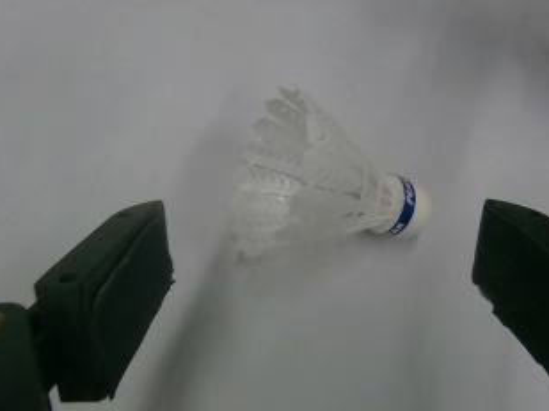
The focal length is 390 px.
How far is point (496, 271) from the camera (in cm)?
8.7
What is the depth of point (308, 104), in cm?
13.4
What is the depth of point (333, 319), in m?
0.16
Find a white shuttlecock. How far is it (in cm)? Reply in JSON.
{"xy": [315, 194], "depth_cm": 12.2}
